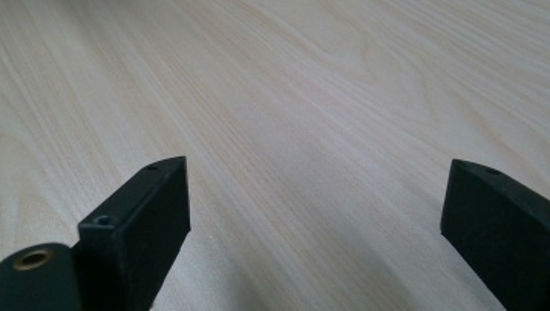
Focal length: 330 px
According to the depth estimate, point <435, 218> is 12.7cm from the camera.
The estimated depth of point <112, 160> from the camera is 15.2cm.
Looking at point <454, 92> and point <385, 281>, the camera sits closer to point <385, 281>.
